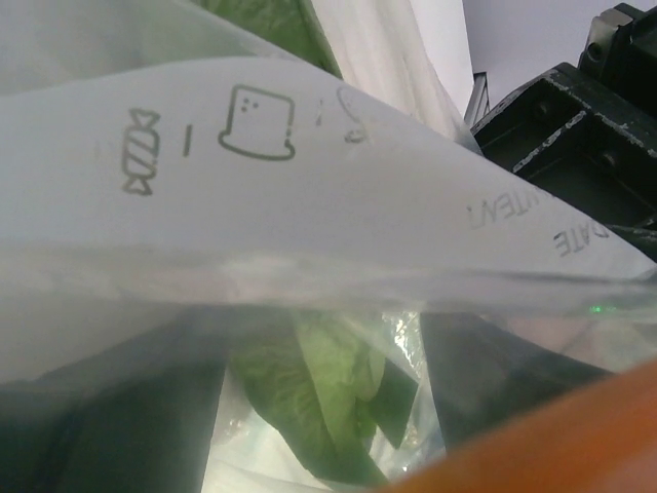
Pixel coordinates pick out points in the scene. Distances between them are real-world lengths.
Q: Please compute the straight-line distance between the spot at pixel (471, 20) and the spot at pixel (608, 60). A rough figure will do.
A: 485 mm
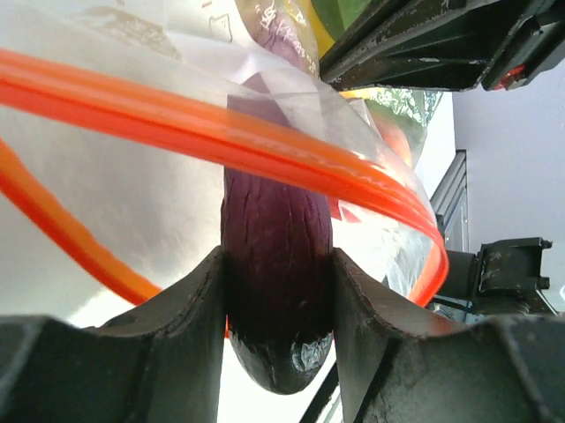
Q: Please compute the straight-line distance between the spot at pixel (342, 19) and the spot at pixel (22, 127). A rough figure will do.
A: 177 mm
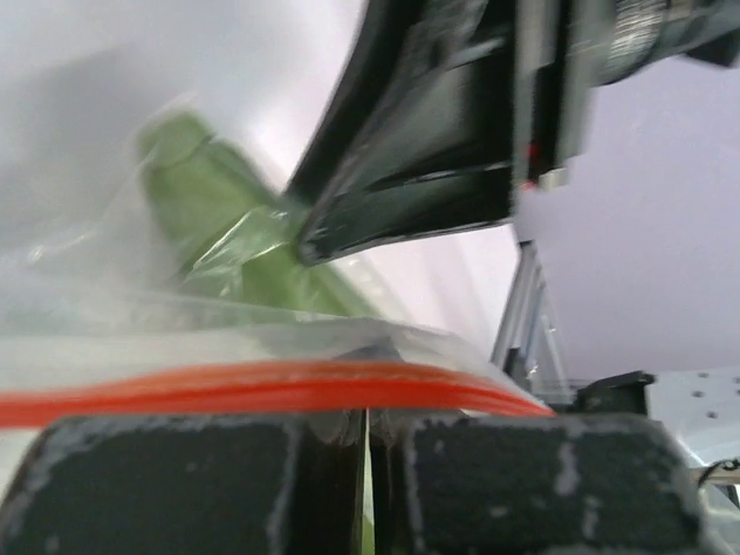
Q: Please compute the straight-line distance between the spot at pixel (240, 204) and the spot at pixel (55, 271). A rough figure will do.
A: 76 mm
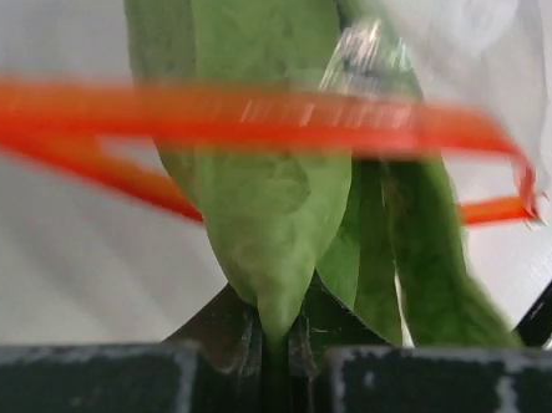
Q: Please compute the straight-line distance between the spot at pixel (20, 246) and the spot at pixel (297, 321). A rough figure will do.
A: 163 mm
